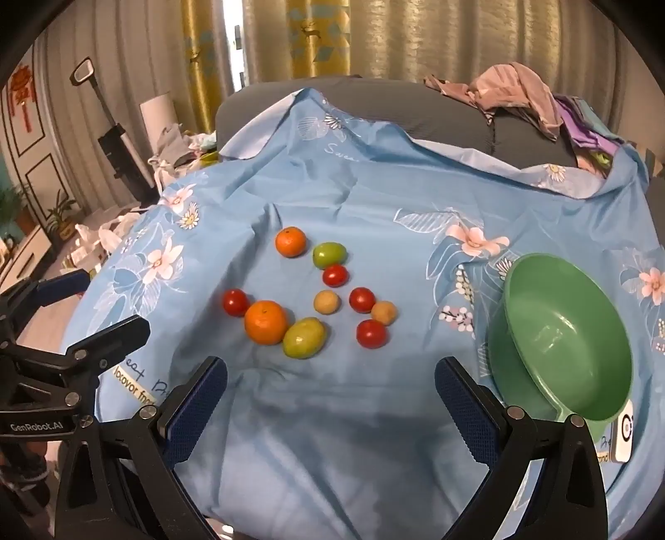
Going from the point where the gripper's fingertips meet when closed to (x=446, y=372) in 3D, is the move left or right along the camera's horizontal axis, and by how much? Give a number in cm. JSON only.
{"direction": "right", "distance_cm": 4.7}

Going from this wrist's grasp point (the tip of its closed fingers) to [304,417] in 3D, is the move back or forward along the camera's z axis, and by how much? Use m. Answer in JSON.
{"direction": "forward", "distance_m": 0.067}

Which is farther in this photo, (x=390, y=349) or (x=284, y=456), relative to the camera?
(x=390, y=349)

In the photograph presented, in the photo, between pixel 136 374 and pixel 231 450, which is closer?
pixel 231 450

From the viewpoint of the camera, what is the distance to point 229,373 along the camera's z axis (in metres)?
0.228

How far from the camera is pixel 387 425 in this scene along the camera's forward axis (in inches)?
7.29

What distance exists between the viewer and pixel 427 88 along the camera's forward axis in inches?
19.00

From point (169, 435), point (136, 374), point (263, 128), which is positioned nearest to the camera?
point (169, 435)

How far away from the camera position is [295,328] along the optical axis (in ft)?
0.767

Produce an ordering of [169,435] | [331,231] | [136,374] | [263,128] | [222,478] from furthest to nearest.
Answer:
[263,128] > [331,231] > [136,374] > [222,478] > [169,435]

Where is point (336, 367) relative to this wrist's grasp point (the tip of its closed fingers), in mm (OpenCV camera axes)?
(4, 41, 105)

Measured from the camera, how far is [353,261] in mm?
331

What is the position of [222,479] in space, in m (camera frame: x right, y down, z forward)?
(-0.092, 0.164, 0.155)

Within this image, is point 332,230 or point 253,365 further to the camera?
point 332,230

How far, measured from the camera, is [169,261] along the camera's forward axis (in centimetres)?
34.0

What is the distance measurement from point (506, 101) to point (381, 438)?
0.706m

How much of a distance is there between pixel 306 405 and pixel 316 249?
184 millimetres

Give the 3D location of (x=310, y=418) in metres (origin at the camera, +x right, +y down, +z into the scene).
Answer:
(-0.018, 0.113, 0.195)

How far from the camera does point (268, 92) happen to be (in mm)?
536

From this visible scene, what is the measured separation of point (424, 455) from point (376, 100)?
0.668 metres

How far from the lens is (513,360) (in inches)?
6.37

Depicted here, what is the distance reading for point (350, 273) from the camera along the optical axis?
0.317 metres

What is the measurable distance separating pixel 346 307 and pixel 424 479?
19.5 centimetres

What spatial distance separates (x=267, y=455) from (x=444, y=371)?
0.160 metres

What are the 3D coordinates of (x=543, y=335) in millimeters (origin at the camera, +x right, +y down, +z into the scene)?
(261, 61, 230)

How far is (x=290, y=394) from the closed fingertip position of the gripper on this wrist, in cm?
10.8

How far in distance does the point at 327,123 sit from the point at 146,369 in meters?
0.609
